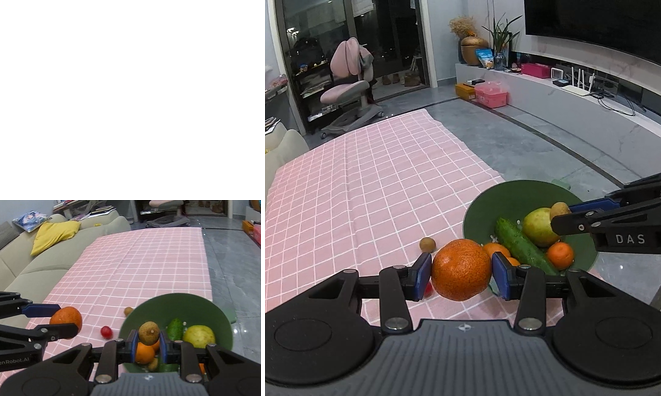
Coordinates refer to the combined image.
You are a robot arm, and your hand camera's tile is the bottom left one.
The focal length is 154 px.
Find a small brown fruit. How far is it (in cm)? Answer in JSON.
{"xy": [149, 333], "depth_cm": 13.6}
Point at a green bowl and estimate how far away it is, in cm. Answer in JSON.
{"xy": [213, 311], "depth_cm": 28.1}
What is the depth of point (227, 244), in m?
1.499
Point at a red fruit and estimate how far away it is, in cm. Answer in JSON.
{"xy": [106, 332], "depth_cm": 34.8}
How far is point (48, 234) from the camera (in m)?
1.077
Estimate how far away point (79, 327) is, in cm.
17.3
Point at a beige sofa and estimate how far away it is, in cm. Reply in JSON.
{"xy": [38, 266], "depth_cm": 83.2}
